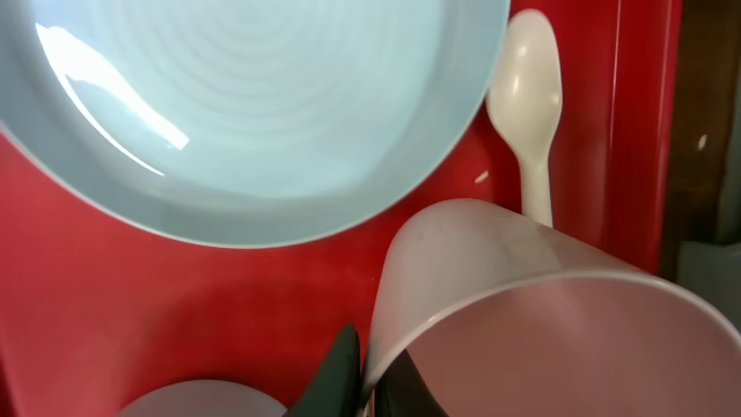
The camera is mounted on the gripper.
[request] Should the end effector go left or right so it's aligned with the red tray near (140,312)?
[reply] left
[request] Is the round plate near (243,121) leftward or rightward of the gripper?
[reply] left
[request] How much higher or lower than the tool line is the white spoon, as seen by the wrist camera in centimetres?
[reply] 4.7 up
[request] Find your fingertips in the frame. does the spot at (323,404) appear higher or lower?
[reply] Lower.
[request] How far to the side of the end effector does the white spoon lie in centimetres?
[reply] 6.1 to the right
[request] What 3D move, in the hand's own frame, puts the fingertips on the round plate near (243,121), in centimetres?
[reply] 4.9 to the left, 3.9 up, 7.6 forward
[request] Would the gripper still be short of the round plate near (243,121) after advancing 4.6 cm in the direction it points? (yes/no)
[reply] Yes.
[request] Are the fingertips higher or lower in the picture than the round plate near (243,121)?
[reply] Lower.
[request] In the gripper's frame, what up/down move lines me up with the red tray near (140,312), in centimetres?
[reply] 3.6 down
